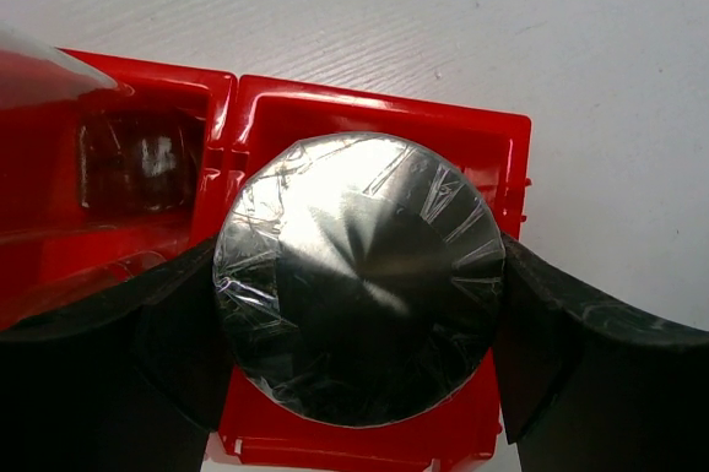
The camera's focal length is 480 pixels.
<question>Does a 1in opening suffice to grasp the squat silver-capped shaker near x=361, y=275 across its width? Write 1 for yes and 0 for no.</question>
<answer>0</answer>
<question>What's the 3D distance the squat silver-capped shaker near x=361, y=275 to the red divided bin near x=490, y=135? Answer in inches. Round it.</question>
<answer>Just about 4in.</answer>
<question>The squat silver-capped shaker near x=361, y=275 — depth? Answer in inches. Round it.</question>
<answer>I'd estimate 4in.</answer>
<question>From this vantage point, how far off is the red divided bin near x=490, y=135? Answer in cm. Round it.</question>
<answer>Roughly 20cm.</answer>
